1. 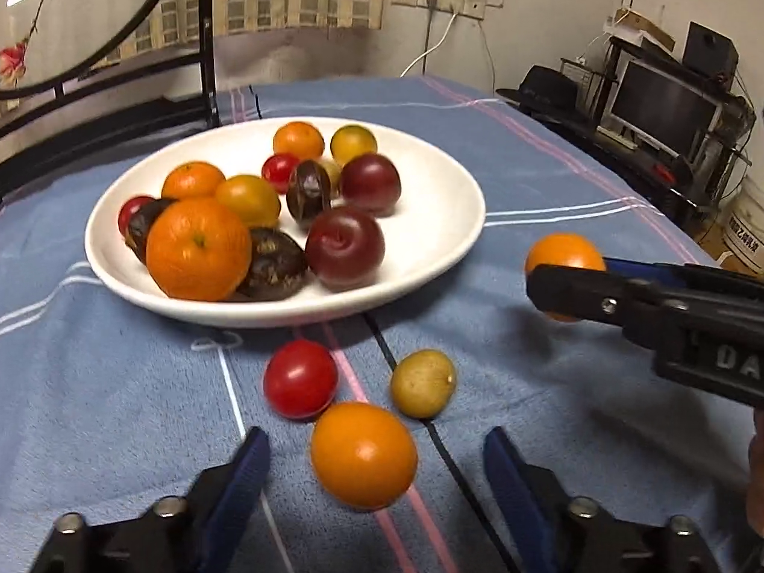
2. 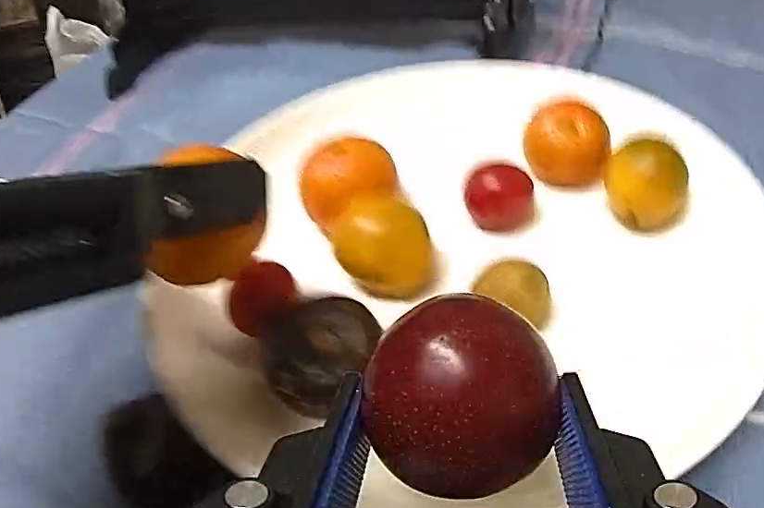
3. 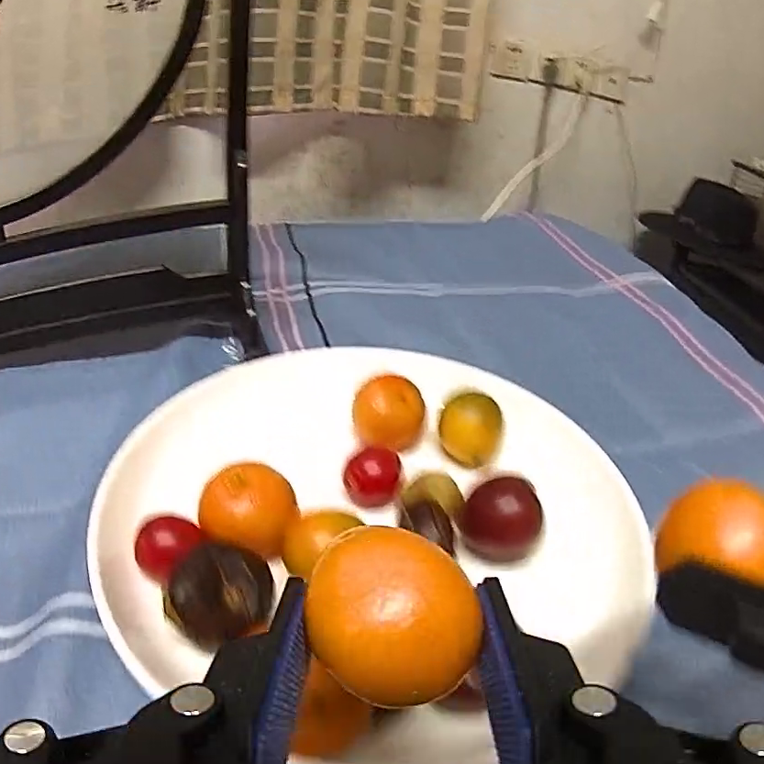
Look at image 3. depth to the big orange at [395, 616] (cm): 9.7
